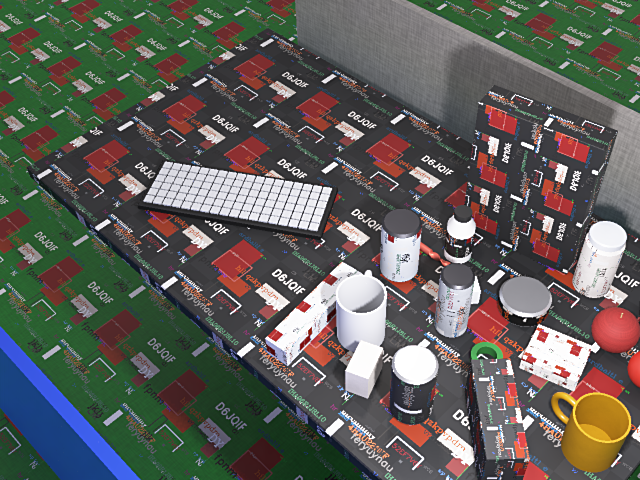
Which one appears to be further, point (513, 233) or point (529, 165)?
point (513, 233)

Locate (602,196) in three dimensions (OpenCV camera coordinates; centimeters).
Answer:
(55.6, -8.6, 160.0)

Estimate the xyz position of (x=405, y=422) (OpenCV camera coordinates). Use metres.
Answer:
(0.128, 0.273, 1.216)

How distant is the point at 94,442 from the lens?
1.097 m

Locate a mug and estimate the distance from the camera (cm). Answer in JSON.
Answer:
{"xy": [598, 424], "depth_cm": 119.9}

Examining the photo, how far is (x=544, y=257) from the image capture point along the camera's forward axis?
140.8cm

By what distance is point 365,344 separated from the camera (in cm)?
125.1

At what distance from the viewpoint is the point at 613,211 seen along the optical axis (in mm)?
1601

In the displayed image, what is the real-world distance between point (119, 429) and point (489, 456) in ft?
3.606

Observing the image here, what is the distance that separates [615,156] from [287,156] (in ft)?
2.059

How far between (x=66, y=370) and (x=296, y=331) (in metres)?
0.968

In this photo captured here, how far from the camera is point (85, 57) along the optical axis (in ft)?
9.577

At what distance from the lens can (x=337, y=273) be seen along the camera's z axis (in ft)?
4.495

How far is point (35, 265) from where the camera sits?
2.269 metres

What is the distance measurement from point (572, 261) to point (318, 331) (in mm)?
454

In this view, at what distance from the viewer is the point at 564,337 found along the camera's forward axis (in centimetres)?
128.5

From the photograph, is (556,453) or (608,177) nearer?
(556,453)
